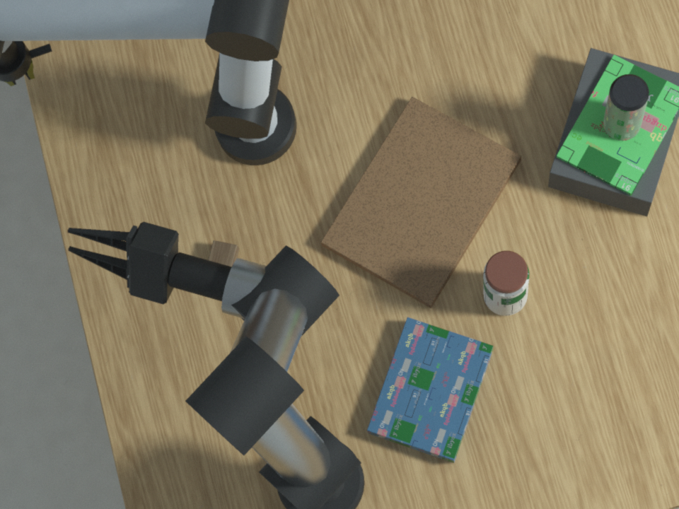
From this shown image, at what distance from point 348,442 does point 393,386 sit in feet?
0.342

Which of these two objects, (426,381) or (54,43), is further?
(54,43)

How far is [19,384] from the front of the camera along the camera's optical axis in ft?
11.087

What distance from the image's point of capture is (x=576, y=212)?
8.124 feet

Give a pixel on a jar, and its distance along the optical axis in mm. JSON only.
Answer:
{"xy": [506, 283], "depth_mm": 2309}

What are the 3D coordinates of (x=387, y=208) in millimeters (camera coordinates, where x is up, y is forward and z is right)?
(67, 2479, 69)

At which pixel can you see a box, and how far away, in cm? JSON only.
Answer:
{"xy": [421, 201], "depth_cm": 247.7}

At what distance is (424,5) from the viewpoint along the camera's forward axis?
257.8 cm

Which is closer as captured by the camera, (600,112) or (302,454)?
(302,454)

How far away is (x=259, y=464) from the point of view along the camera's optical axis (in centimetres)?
242.2

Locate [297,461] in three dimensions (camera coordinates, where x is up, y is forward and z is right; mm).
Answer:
(-255, 2098, -52)

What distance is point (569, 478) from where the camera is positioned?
2.380 meters

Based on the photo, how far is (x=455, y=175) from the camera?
248.3cm

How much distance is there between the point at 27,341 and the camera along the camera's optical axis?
11.156 ft

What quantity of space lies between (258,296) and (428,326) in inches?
16.73

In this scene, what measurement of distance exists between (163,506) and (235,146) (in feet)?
1.749

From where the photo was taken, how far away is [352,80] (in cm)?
255.7

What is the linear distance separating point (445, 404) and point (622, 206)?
1.267ft

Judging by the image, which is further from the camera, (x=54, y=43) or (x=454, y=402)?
(x=54, y=43)
